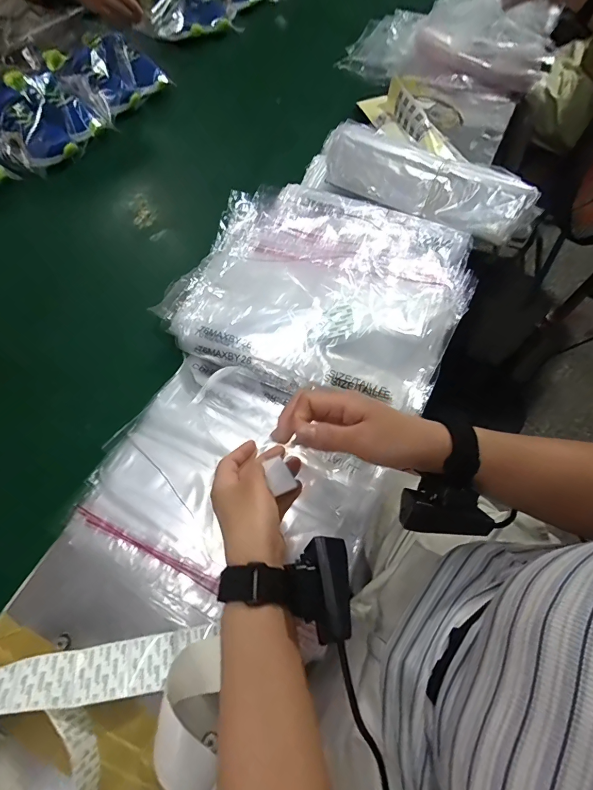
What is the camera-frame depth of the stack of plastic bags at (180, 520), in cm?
38.1
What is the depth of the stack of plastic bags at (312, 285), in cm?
47.8
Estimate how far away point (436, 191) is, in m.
0.50
